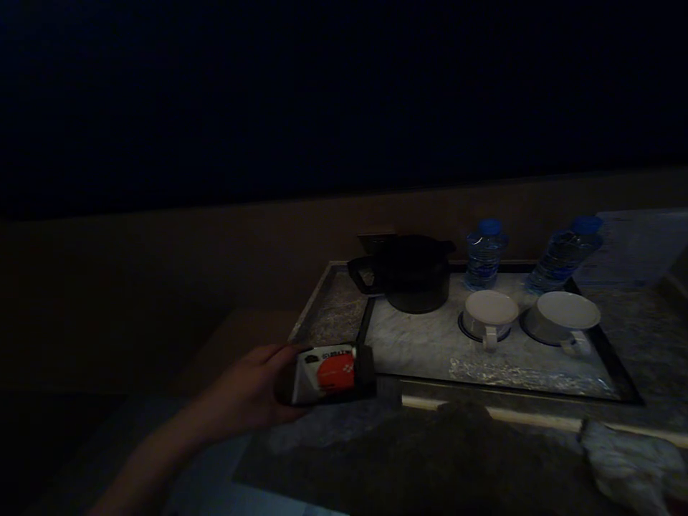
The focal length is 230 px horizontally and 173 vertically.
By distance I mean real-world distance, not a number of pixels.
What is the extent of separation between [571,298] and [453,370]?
0.243 m

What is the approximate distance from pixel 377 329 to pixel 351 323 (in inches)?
2.54

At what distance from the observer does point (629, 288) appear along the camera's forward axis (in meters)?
0.357

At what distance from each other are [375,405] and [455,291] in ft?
1.021

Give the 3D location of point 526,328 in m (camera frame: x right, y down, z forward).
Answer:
(0.335, 0.174, 0.372)

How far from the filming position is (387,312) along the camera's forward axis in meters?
0.497

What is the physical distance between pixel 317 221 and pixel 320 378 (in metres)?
0.852

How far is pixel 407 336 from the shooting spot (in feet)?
1.439

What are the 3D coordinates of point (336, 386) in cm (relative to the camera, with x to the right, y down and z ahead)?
(-0.9, 22.0, 30.4)

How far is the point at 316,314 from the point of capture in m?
0.568

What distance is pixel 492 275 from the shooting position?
396 mm

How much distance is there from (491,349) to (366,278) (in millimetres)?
279

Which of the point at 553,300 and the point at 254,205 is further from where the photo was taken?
the point at 254,205

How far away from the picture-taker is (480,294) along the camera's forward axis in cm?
35.3

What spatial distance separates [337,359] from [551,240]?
398 mm

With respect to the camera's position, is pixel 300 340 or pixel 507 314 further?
pixel 300 340

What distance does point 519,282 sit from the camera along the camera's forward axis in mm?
437

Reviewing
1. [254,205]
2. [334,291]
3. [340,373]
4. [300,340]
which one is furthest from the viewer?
[254,205]

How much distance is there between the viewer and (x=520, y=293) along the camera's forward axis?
1.358 ft

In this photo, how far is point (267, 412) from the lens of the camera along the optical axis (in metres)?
0.252

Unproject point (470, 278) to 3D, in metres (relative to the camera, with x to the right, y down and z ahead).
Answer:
(0.257, 0.057, 0.431)

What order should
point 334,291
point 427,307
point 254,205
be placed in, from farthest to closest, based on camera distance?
point 254,205 > point 334,291 > point 427,307

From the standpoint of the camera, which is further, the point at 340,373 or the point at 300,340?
the point at 300,340
